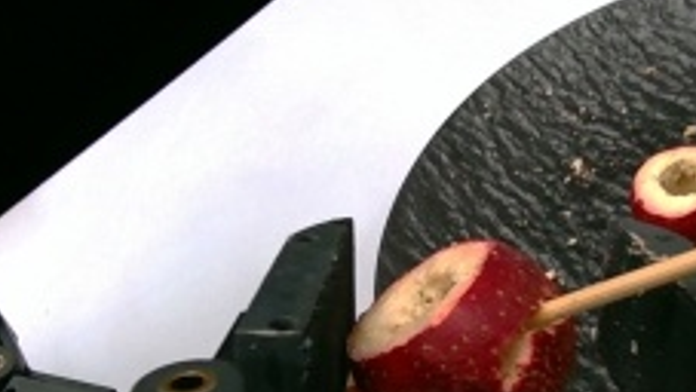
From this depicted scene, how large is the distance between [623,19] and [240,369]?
0.222 m

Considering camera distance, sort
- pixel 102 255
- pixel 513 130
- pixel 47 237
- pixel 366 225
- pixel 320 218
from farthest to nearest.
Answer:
1. pixel 47 237
2. pixel 102 255
3. pixel 320 218
4. pixel 366 225
5. pixel 513 130

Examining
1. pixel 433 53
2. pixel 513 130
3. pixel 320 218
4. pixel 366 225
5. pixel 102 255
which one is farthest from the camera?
pixel 102 255

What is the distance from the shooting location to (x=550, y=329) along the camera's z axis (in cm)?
8.3

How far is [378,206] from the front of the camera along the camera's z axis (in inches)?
11.16

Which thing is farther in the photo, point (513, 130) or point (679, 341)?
point (513, 130)

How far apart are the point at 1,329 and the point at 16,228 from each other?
33.9 cm

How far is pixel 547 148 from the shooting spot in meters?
0.231

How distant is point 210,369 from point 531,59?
214 mm

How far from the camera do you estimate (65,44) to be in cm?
76.8

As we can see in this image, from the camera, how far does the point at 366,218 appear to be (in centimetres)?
28.2

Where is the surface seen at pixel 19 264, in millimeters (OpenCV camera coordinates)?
(-206, 45, 449)

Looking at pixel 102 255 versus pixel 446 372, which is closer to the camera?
pixel 446 372

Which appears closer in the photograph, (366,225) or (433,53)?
(366,225)

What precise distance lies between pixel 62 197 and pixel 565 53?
373 millimetres

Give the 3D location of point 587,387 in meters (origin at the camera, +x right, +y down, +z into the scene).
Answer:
(0.061, 0.049, 0.162)

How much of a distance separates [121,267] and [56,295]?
0.048 m

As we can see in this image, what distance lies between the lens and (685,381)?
0.236 feet

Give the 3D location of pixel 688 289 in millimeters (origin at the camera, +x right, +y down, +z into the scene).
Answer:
(40, 11, 74)

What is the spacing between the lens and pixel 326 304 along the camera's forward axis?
0.086 m

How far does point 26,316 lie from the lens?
392 millimetres

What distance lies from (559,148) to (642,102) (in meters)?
0.033

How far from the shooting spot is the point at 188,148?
434 mm
